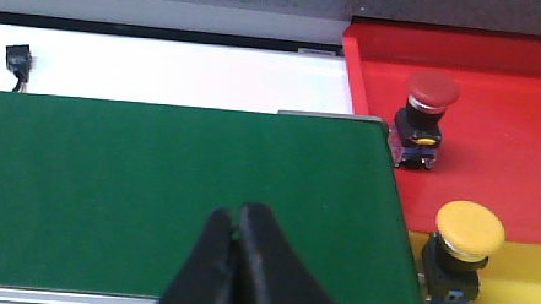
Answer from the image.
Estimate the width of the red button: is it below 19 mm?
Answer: nope
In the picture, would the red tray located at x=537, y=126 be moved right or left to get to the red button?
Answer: left
